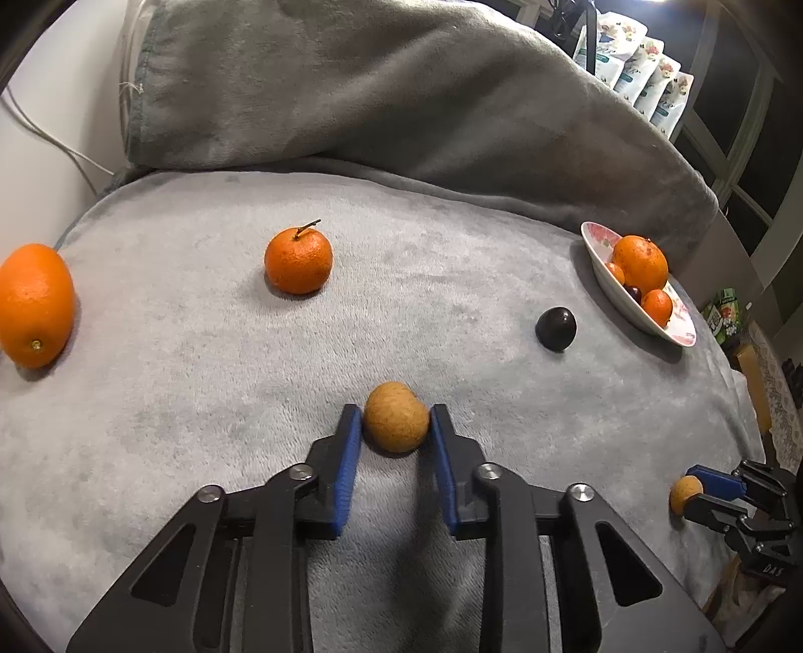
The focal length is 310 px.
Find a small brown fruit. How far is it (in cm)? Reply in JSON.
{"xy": [395, 423], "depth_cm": 10.8}
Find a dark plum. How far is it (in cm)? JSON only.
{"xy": [556, 328], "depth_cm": 17.0}
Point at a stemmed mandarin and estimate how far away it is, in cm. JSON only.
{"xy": [297, 260], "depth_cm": 14.3}
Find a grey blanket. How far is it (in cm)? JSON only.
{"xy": [226, 382], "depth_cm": 11.7}
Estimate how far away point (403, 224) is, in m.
0.222
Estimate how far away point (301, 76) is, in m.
0.176
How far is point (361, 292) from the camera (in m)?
0.169
